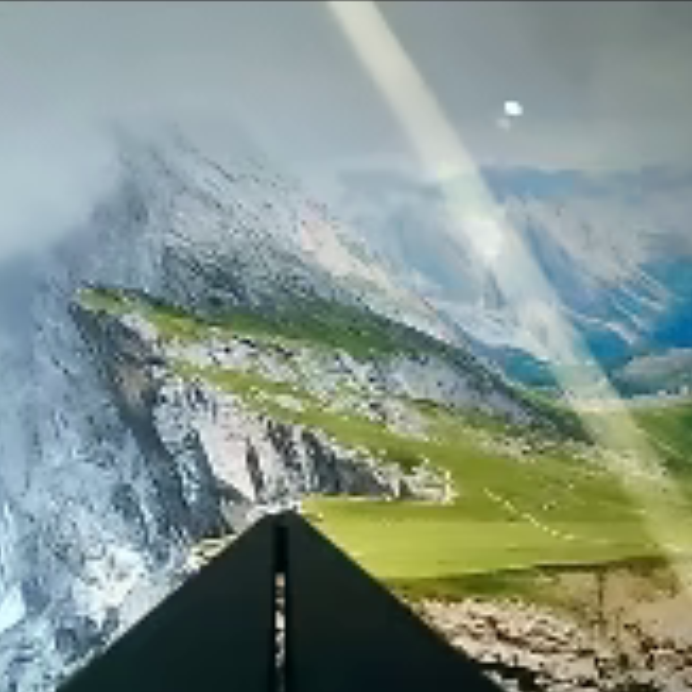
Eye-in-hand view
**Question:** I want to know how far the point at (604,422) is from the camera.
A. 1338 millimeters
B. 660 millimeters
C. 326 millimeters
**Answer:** B. 660 millimeters

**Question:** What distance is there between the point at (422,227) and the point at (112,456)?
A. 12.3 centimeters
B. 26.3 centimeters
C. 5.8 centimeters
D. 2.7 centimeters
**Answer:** B. 26.3 centimeters

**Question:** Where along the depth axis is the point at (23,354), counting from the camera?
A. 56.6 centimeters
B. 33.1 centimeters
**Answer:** A. 56.6 centimeters

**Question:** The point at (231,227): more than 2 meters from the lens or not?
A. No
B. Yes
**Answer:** A. No

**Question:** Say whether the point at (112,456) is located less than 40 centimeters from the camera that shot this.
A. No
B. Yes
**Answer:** A. No

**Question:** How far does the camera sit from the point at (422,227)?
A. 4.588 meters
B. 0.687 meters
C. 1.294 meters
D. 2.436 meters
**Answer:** B. 0.687 meters

